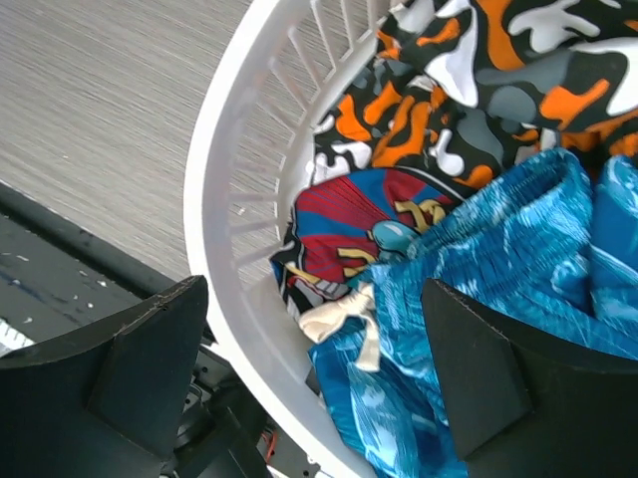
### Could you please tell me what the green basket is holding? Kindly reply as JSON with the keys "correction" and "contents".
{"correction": "The basket is white, not green.", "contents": "patterned fabric items"}

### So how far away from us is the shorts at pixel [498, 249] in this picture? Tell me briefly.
Looks like 23.5 centimetres.

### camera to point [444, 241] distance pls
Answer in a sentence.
The camera is 25.9 centimetres from point [444, 241].

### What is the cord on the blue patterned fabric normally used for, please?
Tightening a waistband

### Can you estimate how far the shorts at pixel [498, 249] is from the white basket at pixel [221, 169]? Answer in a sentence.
My estimate is 17.3 centimetres.

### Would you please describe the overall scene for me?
A white slatted basket on a grey, wood-look floor holds several patterned fabric items, including an orange, grey, black and white camouflage print and a bright blue print with a pale cord. Two dark gripper fingers reach in from the bottom of the view, one on each side of the basket's rim.

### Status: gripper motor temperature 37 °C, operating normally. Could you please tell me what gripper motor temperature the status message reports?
The reported gripper motor temperature is 37 °C.

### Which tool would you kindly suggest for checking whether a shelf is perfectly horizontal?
A spirit level

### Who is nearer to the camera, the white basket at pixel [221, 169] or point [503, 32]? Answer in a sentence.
That would be point [503, 32].

